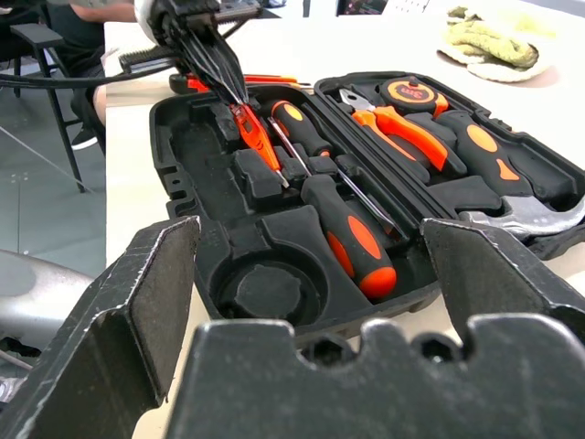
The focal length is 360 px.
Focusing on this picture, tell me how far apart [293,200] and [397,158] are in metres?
0.081

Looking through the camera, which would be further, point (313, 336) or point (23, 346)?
point (23, 346)

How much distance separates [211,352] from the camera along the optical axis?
0.150ft

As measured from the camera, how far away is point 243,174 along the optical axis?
0.813 ft

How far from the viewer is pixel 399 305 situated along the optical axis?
0.175 m

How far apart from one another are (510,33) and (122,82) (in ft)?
1.577

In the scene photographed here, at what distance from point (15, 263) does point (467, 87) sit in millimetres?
538

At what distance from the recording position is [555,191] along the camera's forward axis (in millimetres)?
253

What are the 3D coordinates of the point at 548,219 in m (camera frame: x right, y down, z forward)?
(0.166, 0.002, 0.227)

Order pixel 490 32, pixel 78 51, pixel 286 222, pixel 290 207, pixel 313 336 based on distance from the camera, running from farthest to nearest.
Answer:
pixel 78 51 → pixel 490 32 → pixel 290 207 → pixel 286 222 → pixel 313 336

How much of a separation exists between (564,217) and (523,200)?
25 mm

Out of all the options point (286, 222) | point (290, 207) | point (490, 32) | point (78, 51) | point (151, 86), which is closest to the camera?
point (286, 222)

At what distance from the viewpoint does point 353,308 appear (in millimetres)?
171

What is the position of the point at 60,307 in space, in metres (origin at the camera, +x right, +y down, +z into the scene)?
(-0.214, 0.086, 0.336)

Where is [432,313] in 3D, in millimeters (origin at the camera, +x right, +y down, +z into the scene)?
(80, 53, 197)

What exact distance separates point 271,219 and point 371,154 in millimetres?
99

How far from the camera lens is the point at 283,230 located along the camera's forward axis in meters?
0.207

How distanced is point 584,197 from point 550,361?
0.845 feet

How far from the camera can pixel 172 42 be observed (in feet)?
1.016

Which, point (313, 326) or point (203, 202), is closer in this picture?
point (313, 326)

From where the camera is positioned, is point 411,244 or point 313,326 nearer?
point 313,326

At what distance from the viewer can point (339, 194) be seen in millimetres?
253

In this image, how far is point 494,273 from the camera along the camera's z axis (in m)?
0.069
